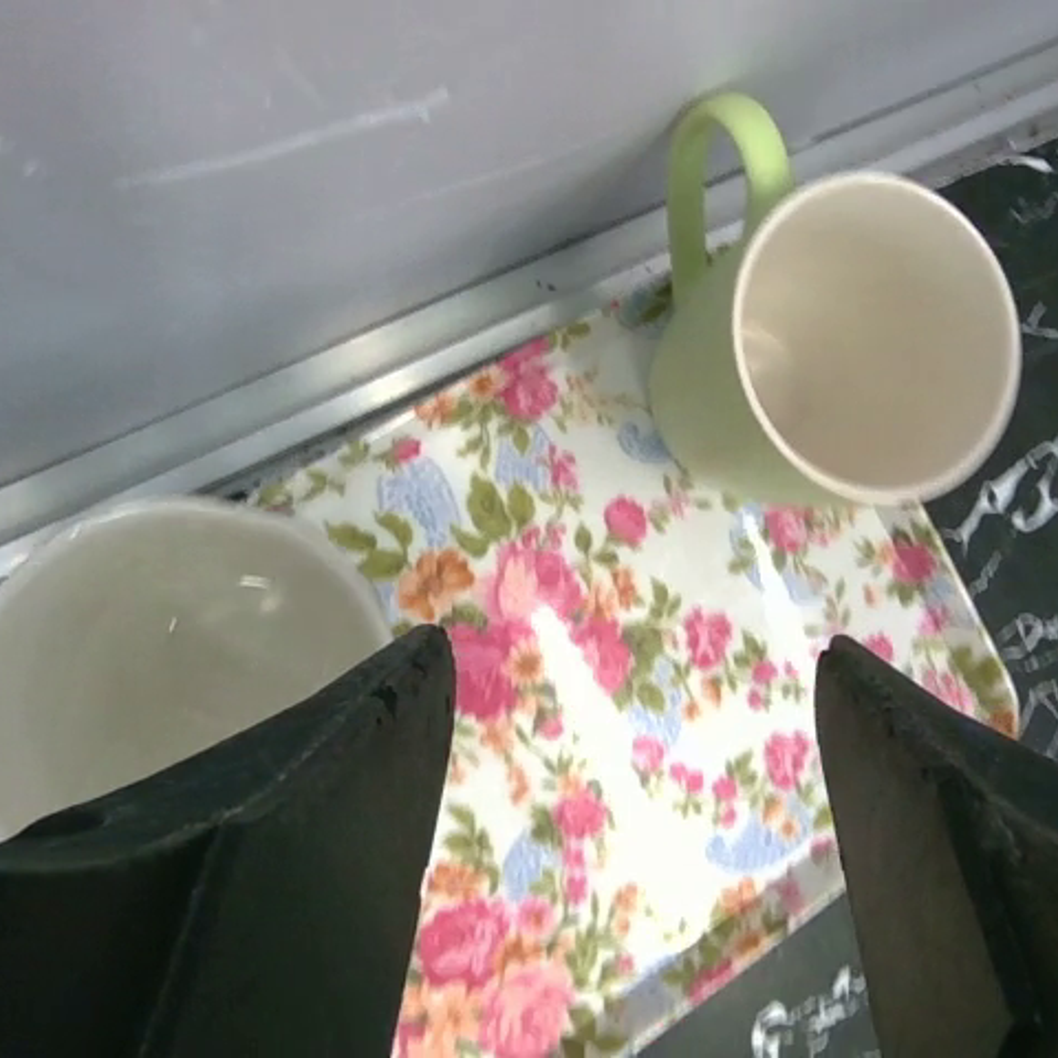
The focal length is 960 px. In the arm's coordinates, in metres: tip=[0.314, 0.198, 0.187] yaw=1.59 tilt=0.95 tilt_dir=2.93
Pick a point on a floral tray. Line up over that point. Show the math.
Floral tray: pixel (613, 552)
Spot straight below the gripper: (482, 610)
Error right in the image: about 0.044 m
Error up in the image: about 0.019 m
Image right, in the arm's axes = (cos(yaw), sin(yaw)) = (cos(1.59), sin(1.59)) = (-0.019, 1.000)
Image up, in the arm's axes = (-sin(yaw), cos(yaw)) = (-1.000, -0.019)
Move = error right * image right + error up * image up = 0.044 * (-0.019, 1.000) + 0.019 * (-1.000, -0.019) = (-0.020, 0.044) m
Target = tip + move = (0.314, 0.198) + (-0.020, 0.044) = (0.294, 0.242) m
Length of the move = sqrt((-0.020)^2 + 0.044^2) = 0.048 m
Lined up before moving (within 0.02 m)? 0.048 >= 0.02, so no
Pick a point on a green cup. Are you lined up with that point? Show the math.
Green cup: pixel (843, 331)
Spot straight below the gripper: (482, 610)
Error right in the image: about 0.105 m
Error up in the image: about 0.088 m
Image right, in the arm's axes = (cos(yaw), sin(yaw)) = (cos(1.59), sin(1.59)) = (-0.019, 1.000)
Image up, in the arm's axes = (-sin(yaw), cos(yaw)) = (-1.000, -0.019)
Move = error right * image right + error up * image up = 0.105 * (-0.019, 1.000) + 0.088 * (-1.000, -0.019) = (-0.090, 0.103) m
Target = tip + move = (0.314, 0.198) + (-0.090, 0.103) = (0.224, 0.301) m
Length of the move = sqrt((-0.090)^2 + 0.103^2) = 0.137 m
Lined up (within 0.02 m)? 0.137 >= 0.02, so no
